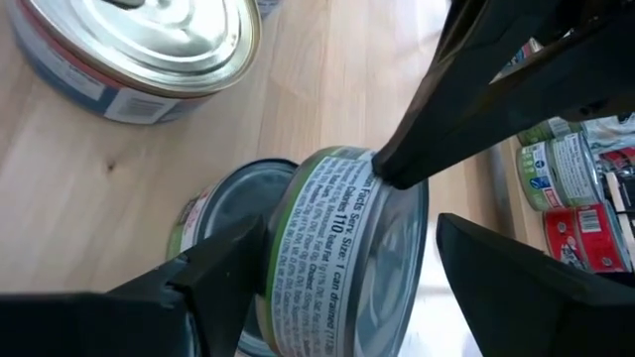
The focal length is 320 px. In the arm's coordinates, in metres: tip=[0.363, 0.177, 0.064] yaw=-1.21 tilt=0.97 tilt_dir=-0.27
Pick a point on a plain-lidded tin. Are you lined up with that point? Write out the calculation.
Plain-lidded tin: pixel (347, 223)
Going straight down, the gripper lands at: (346, 231)
Error right in the picture ≈ -0.018 m
Error up in the picture ≈ -0.003 m
Picture right, in the arm's axes = (cos(yaw), sin(yaw)) = (cos(-1.21), sin(-1.21)) = (0.353, -0.936)
Picture up, in the arm's axes = (-sin(yaw), cos(yaw)) = (0.936, 0.353)
Move = error right × picture right + error up × picture up = -0.018 × (0.353, -0.936) + (-0.003) × (0.936, 0.353) = (-0.009, 0.016) m
New position = tip + move = (0.363, 0.177) + (-0.009, 0.016) = (0.354, 0.193) m
Length of the move = √((-0.009)² + 0.016²) = 0.018 m
Lined up (within 0.02 m)? 0.018 < 0.02, so yes
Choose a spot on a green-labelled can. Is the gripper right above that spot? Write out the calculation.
Green-labelled can: pixel (554, 128)
Going straight down, the gripper lands at: (346, 231)
Error right in the picture ≈ 0.370 m
Error up in the picture ≈ 0.177 m
Picture right, in the arm's axes = (cos(yaw), sin(yaw)) = (cos(-1.21), sin(-1.21)) = (0.353, -0.936)
Picture up, in the arm's axes = (-sin(yaw), cos(yaw)) = (0.936, 0.353)
Move = error right × picture right + error up × picture up = 0.370 × (0.353, -0.936) + 0.177 × (0.936, 0.353) = (0.296, -0.284) m
New position = tip + move = (0.363, 0.177) + (0.296, -0.284) = (0.659, -0.107) m
Length of the move = √(0.296² + (-0.284)²) = 0.410 m
Lined up (within 0.02 m)? 0.410 ≥ 0.02, so no
